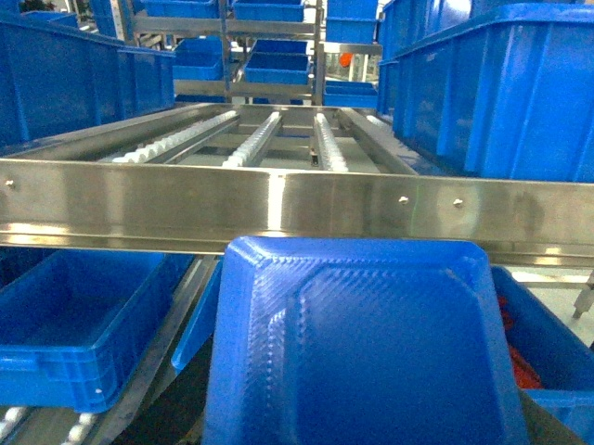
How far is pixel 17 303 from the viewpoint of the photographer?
0.882 m

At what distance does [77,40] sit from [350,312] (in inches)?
29.94

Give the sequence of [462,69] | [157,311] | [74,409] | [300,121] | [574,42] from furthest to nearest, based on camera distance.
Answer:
[300,121], [157,311], [74,409], [462,69], [574,42]

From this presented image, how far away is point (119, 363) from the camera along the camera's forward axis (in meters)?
0.766

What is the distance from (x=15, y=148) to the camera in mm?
437

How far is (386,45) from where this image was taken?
42.82 inches

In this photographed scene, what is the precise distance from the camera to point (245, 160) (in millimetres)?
575

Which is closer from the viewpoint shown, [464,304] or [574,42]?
[464,304]

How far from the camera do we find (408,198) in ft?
1.217

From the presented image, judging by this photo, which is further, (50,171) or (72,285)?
(72,285)

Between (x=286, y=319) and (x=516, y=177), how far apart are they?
0.399 meters

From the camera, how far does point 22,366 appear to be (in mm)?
672

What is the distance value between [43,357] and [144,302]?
0.239 meters

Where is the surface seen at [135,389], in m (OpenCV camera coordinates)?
(-0.354, 0.330, 0.779)

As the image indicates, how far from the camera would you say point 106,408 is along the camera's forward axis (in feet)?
2.417

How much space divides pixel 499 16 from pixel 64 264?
1.153 meters

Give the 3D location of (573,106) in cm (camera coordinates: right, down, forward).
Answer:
(25.8, -12.2, 36.1)

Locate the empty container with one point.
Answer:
(75, 319)
